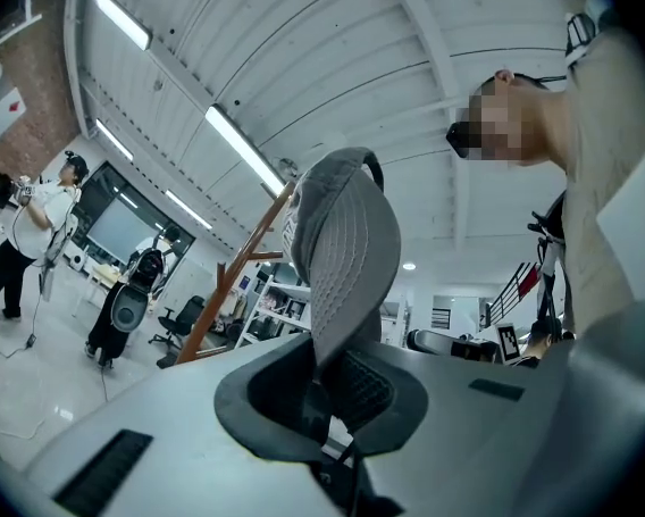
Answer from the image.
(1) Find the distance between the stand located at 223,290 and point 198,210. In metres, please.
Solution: 4.214 m
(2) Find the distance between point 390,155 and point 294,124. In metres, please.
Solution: 0.949 m
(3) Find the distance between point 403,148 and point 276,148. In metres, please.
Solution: 1.307 m
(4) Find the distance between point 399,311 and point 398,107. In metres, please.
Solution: 1.703 m
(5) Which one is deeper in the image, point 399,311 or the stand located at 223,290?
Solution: Point 399,311
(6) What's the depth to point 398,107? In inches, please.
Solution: 40.0 in
